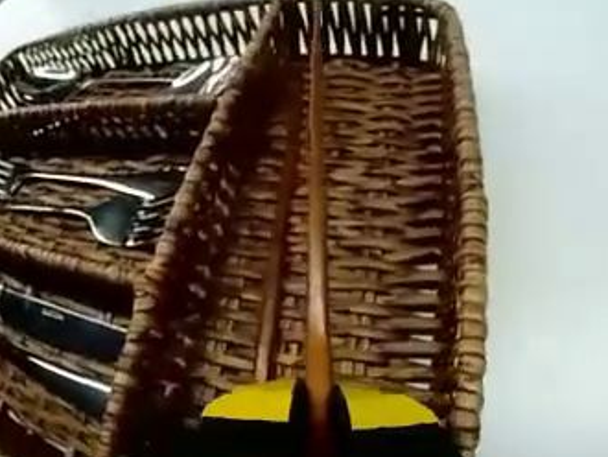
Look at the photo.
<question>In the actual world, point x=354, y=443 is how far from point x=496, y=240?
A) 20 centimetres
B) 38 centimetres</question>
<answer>A</answer>
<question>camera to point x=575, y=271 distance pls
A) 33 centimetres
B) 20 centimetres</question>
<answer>B</answer>
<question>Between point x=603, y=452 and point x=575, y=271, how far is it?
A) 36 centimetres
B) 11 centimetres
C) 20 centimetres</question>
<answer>B</answer>
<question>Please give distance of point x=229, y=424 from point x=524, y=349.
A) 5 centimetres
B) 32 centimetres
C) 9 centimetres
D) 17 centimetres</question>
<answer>D</answer>
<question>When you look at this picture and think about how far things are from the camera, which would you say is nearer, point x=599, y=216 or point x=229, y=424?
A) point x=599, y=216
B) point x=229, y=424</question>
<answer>B</answer>
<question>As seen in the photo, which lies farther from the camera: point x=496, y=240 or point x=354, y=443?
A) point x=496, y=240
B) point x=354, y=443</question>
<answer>A</answer>
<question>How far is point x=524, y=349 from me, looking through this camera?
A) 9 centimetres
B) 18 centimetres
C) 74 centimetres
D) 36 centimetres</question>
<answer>B</answer>
